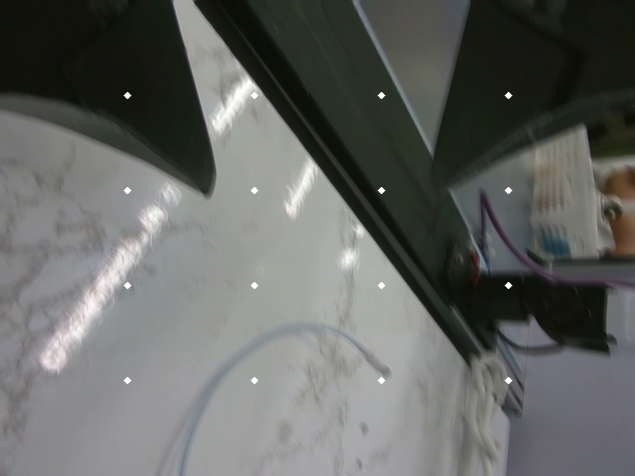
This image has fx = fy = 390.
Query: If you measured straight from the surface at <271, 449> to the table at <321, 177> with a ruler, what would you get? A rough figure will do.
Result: 7 inches
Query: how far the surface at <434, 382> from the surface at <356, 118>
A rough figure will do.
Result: 11 inches
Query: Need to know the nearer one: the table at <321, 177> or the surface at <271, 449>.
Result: the surface at <271, 449>
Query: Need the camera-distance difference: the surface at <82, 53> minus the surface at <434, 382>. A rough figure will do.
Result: -14 inches
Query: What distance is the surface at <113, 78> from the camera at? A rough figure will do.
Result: 3 inches
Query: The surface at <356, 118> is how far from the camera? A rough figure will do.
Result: 13 inches
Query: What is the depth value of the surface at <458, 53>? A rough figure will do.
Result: 5 inches
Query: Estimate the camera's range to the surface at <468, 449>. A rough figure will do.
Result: 18 inches
